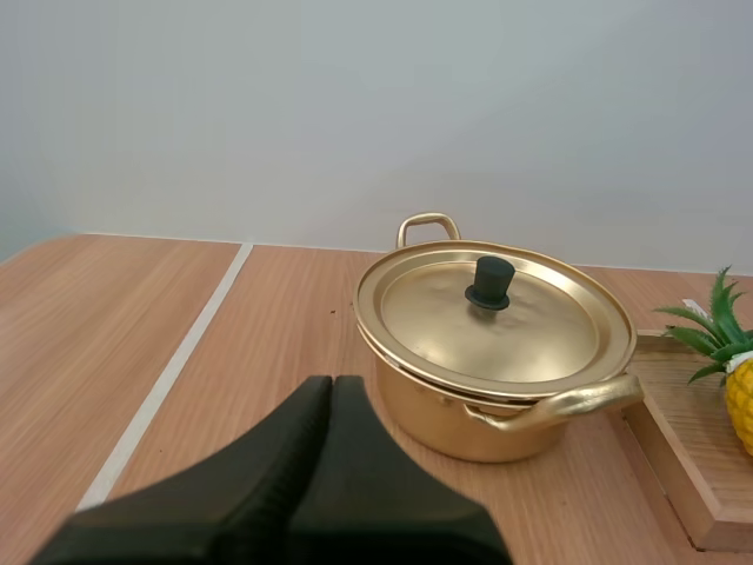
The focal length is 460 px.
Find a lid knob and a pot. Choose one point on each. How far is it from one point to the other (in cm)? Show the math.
Lid knob: pixel (487, 293), depth ≈ 27.5 cm
Pot: pixel (500, 344), depth ≈ 25.3 cm
Gap across the image ≈ 2.7 cm
Depth gap = 27.5 - 25.3 = 2.2 cm
Distance = √(gap across the image² + depth gap²) = √(2.7² + 2.2²) = 3.5 cm
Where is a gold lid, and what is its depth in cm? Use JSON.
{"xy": [562, 336], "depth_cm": 26.3}
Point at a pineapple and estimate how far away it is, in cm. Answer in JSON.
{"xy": [722, 341], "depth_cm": 30.4}
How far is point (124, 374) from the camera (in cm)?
32.1
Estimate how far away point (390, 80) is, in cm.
40.8
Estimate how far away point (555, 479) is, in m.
0.265
